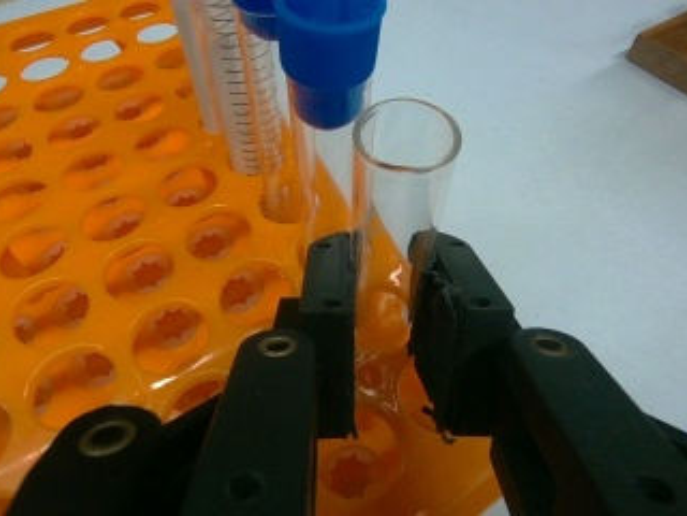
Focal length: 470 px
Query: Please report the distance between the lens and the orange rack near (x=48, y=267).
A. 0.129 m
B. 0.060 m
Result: A
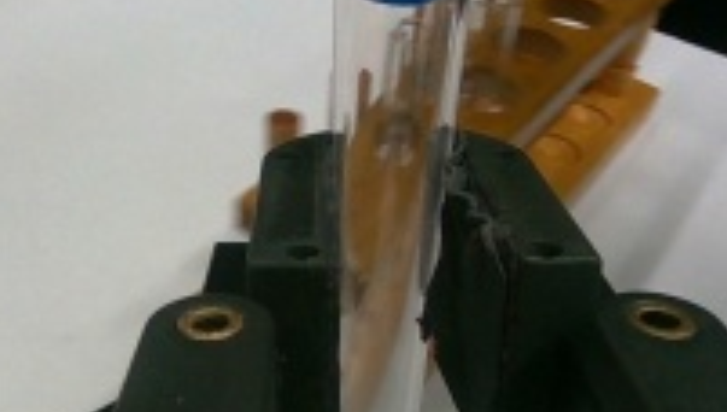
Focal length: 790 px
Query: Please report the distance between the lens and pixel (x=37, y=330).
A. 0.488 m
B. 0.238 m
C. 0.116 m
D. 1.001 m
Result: B
